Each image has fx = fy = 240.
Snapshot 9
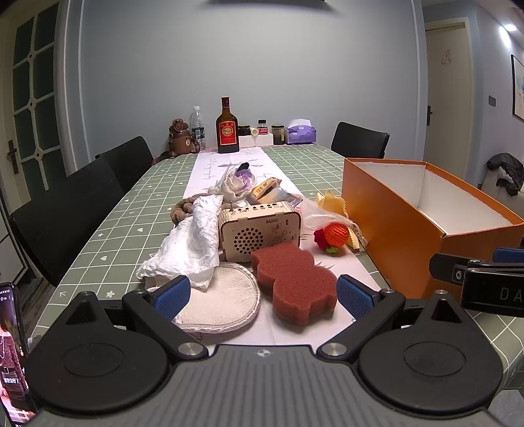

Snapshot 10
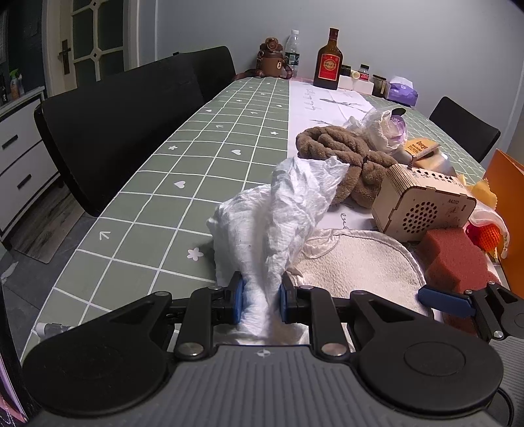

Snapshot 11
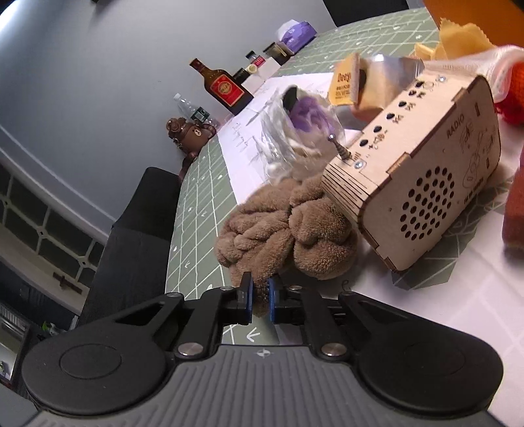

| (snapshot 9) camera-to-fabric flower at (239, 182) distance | 44.1 cm |
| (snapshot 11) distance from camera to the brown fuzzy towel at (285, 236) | 15.7 cm |
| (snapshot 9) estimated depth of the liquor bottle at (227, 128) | 102.6 cm |
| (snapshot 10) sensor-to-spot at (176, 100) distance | 42.7 cm |
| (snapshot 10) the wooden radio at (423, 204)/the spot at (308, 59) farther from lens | the spot at (308, 59) |
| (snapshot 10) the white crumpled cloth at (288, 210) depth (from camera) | 13.4 cm |
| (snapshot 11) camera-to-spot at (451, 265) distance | 10.9 cm |
